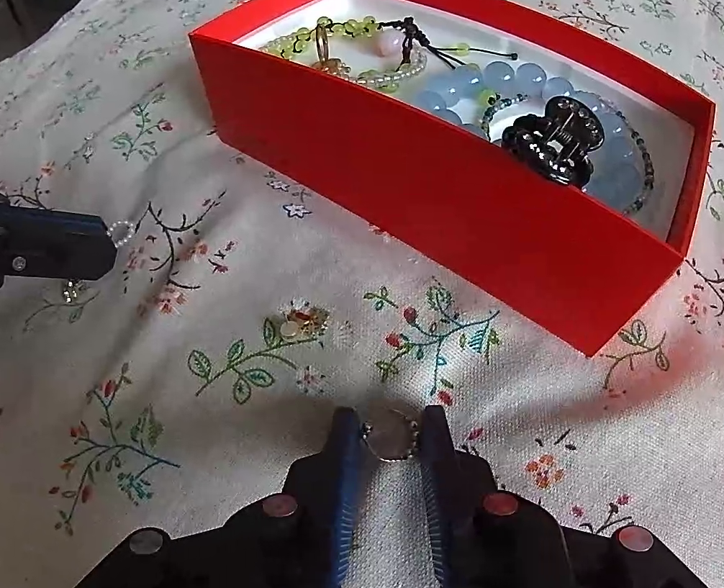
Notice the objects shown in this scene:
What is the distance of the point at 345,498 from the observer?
8.1 cm

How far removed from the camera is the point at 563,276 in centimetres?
11.1

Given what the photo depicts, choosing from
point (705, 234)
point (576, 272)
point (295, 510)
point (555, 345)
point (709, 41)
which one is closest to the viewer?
point (295, 510)

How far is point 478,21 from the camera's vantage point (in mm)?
159

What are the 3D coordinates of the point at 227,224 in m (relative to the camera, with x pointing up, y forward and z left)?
(0.025, 0.157, 0.049)

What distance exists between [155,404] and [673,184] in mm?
180

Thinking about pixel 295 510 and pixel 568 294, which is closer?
pixel 295 510

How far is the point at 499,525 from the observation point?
69mm

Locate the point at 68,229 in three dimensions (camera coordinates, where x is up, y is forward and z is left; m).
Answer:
(0.022, 0.126, 0.100)

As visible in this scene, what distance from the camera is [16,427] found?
0.12 m

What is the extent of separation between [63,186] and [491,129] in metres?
0.19

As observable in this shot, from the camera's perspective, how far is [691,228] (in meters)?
0.08

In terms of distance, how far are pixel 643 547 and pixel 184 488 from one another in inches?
4.59

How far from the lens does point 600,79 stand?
13.8 cm

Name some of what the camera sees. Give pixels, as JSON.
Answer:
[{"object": "thin ring", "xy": [388, 439]}]

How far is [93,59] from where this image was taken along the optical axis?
24.8 cm

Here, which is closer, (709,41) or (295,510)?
(295,510)

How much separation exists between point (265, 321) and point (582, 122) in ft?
0.35
